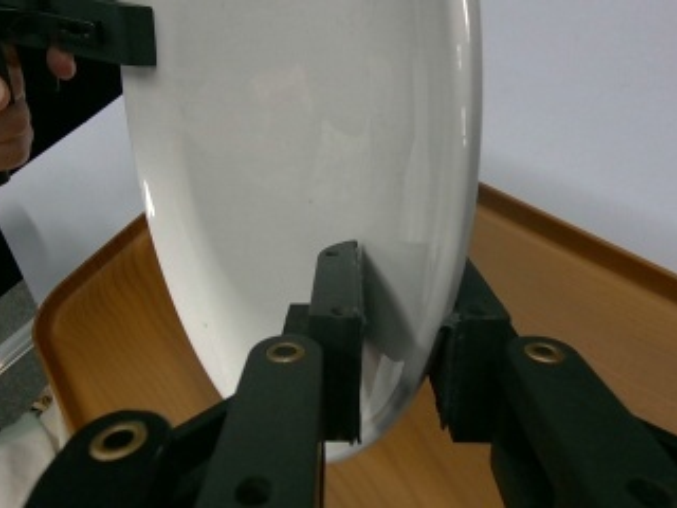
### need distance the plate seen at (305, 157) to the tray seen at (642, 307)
approx. 17.9 centimeters

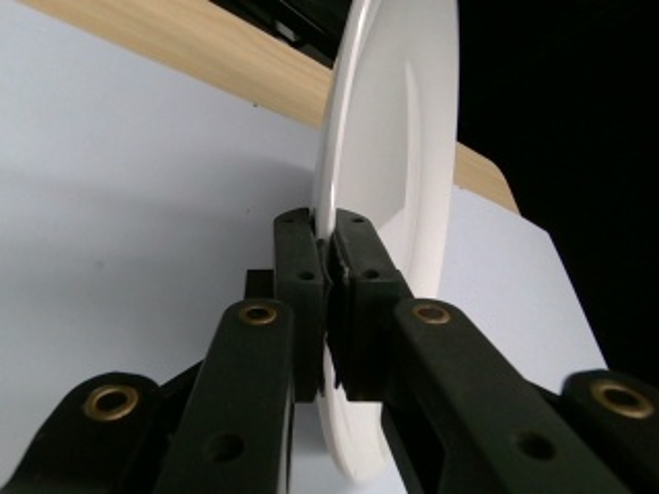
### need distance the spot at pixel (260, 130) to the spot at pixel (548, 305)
approx. 31.5 centimeters

